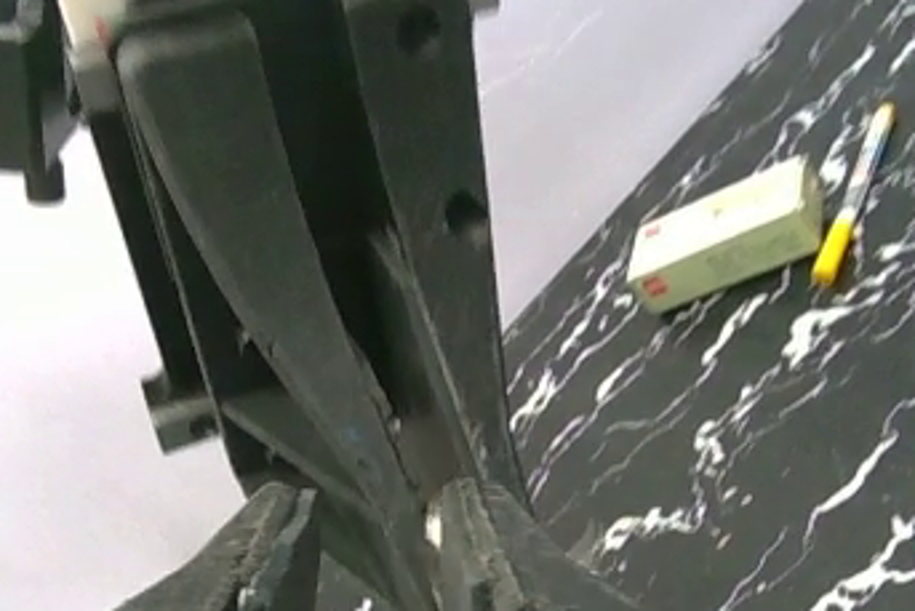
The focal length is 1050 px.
<question>The white box at (753, 225) — depth?
A) 27.6cm
B) 12.8cm
C) 59.1cm
D) 126.9cm</question>
<answer>C</answer>
